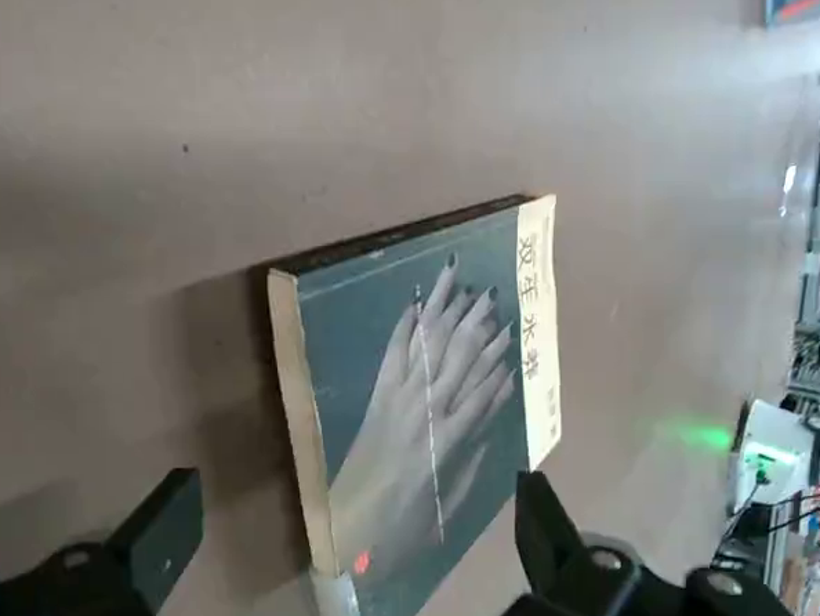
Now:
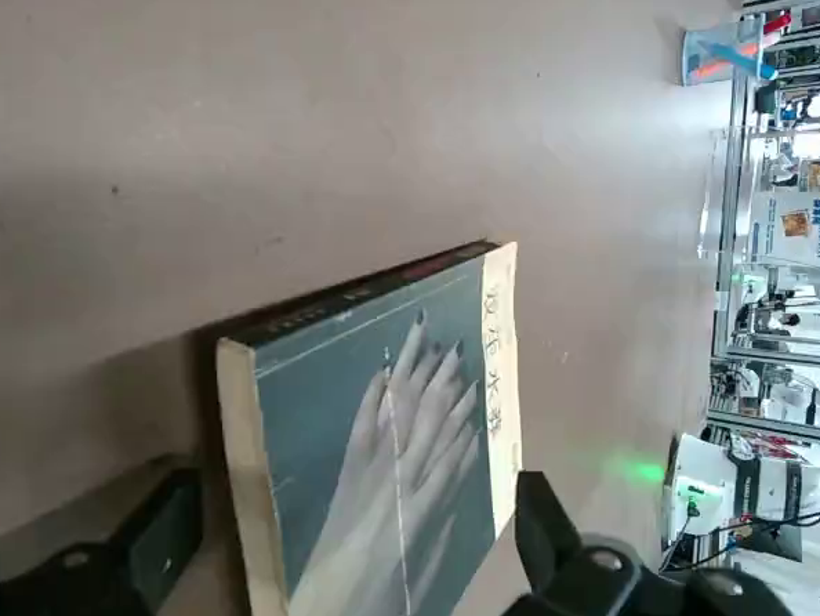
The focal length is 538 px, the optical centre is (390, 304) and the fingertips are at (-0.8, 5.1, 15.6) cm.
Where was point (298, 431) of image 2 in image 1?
[337, 350]
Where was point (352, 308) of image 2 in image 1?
[385, 248]
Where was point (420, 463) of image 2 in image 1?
[452, 392]
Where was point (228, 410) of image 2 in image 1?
[277, 327]
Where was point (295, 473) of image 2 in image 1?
[333, 384]
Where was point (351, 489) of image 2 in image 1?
[384, 406]
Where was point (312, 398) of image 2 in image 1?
[348, 322]
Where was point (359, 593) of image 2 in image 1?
[392, 499]
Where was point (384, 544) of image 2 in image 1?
[416, 460]
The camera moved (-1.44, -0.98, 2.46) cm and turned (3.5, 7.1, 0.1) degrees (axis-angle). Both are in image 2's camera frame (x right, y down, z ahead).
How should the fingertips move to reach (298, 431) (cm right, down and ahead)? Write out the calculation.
Same point in image 1: (337, 350)
Lens distortion: small
With the camera's turn undone = (337, 350) rotated by (-3.5, -7.1, -0.1) degrees = (268, 385)
Shift in y = 385 − 431 = -46 px
Pixels from centre = 385 − 304 = 81 px
Depth = (focal length × move down − pixels from centre × move ahead) ÷ shift = (538 × (-0.98) − 81 × 2.46) ÷ (-46) = (-527.24 − 199.26) ÷ (-46) = -726.5 ÷ (-46) = 15.8 cm
Right of the camera = (x − centre x) × depth ÷ focal length = (298 − 390) × 15.8 ÷ 538 = -2.7 cm
Down from the camera = (y − centre y) × depth ÷ focal length = (431 − 304) × 15.8 ÷ 538 = 3.7 cm
From the fingertips = (right, down, depth) − fingertips = (-2.7, 3.7, 15.8) − (-0.8, 5.1, 15.6) = (-1.9, -1.4, 0.2) cm
Between the fingers? maybe
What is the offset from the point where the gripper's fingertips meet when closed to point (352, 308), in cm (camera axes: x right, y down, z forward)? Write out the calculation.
Same point in image 1: (385, 248)
Lens distortion: small
With the camera's turn undone = (385, 248) rotated by (-3.5, -7.1, -0.1) degrees = (318, 281)
Shift in x = 318 − 352 = -34 px
Pixels from centre = 318 − 390 = -72 px
Depth = (focal length × move right − pixels from centre × move ahead) ÷ shift = (538 × (-1.44) − (-72) × 2.46) ÷ (-34) = (-774.72 − (-177.12)) ÷ (-34) = -597.6 ÷ (-34) = 17.6 cm
Right of the camera = (x − centre x) × depth ÷ focal length = (352 − 390) × 17.6 ÷ 538 = -1.2 cm
Down from the camera = (y − centre y) × depth ÷ focal length = (308 − 304) × 17.6 ÷ 538 = 0.1 cm
From the fingertips = (right, down, depth) − fingertips = (-1.2, 0.1, 17.6) − (-0.8, 5.1, 15.6) = (-0.4, -5.0, 2.0) cm
Between the fingers? no
